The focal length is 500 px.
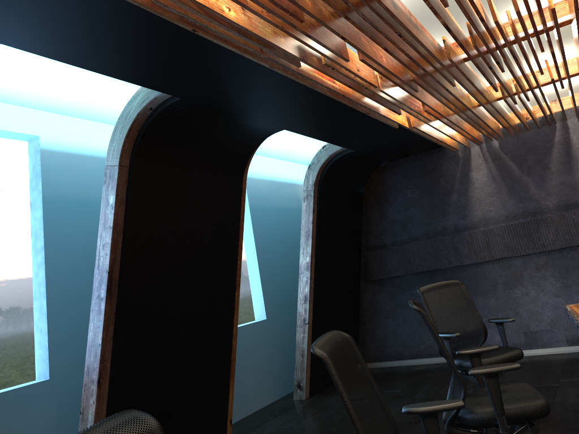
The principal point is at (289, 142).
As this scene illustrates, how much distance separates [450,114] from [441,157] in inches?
79.8

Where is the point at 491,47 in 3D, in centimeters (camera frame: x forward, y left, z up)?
(394, -161, 76)

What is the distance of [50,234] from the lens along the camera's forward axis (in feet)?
15.4

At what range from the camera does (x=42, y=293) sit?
14.8 ft

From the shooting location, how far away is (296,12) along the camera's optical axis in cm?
281

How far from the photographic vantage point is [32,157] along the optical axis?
193 inches

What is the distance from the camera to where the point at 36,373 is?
4396 millimetres

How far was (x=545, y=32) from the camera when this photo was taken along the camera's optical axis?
368 cm

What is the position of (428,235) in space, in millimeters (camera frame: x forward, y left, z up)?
(7572, -2128, -1416)

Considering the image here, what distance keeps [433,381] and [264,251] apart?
2866 mm

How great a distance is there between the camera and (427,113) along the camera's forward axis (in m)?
5.41

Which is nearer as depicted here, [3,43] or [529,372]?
[3,43]

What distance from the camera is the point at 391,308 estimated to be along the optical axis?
25.3 feet

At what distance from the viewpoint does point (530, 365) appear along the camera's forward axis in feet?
20.1

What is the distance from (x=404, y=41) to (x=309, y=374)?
4.99 metres

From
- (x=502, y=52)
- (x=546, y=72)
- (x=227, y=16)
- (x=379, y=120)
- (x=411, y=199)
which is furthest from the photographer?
(x=411, y=199)

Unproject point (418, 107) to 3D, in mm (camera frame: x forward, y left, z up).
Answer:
(5152, -1342, 364)

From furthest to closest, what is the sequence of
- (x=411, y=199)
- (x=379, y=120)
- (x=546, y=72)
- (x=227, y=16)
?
(x=411, y=199) > (x=546, y=72) > (x=379, y=120) > (x=227, y=16)

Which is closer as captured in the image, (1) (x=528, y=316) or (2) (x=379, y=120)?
(2) (x=379, y=120)

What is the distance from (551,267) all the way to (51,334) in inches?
239

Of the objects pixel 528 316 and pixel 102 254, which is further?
pixel 528 316

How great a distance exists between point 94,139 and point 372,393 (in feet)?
13.8

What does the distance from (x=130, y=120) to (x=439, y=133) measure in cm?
412
